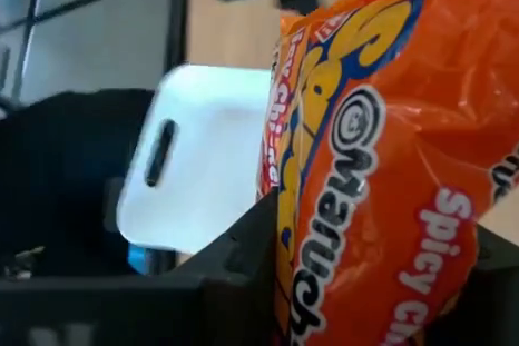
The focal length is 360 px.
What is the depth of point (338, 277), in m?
0.062
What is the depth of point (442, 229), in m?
0.057
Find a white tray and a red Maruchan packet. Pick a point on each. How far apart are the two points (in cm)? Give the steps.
White tray: at (175, 216), depth ≈ 32.9 cm
Red Maruchan packet: at (424, 71), depth ≈ 5.9 cm
Offset in the image plane ≈ 15.2 cm
Depth offset = 32.9 - 5.9 = 27.0 cm
Total distance = √(offset in the image plane² + depth offset²) = √(15.2² + 27.0²) = 31.0 cm
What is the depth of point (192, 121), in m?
0.359
